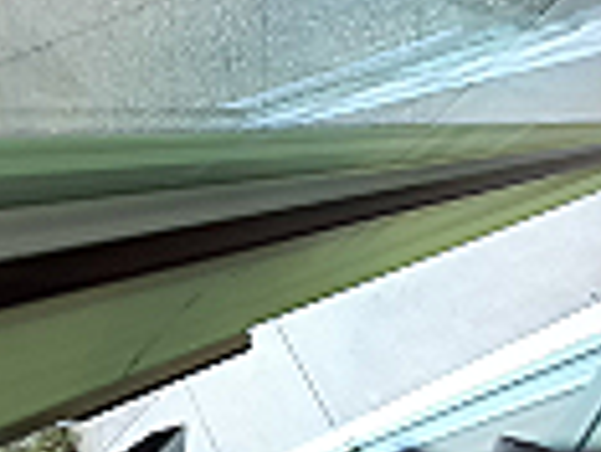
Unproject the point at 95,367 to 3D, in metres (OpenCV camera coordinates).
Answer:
(-0.067, 0.046, 0.149)

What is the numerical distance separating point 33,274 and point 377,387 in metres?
1.25

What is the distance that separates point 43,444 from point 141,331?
14.3 cm

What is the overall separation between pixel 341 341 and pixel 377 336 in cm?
12.1

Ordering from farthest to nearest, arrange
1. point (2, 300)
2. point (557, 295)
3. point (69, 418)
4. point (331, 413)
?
point (331, 413) > point (557, 295) > point (69, 418) > point (2, 300)

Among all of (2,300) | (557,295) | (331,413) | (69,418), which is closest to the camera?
(2,300)

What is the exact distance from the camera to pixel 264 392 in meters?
1.54

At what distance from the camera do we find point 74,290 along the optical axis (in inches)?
5.49

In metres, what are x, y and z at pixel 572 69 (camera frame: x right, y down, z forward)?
(0.510, -0.295, 0.903)

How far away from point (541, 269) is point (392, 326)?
0.39 m

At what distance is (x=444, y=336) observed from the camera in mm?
1133

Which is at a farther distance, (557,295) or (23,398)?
(557,295)

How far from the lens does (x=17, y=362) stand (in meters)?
0.13

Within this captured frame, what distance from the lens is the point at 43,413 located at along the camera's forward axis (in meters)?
0.14

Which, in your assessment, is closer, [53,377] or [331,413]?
[53,377]

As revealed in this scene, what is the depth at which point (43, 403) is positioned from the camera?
0.14 m

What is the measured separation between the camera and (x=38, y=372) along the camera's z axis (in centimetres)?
13.7

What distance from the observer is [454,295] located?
1112 millimetres

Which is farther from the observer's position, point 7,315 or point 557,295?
point 557,295

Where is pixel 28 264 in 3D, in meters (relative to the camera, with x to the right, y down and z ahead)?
(-0.080, 0.011, 0.132)

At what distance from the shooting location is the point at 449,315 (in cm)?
112.1

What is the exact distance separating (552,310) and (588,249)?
0.14 meters
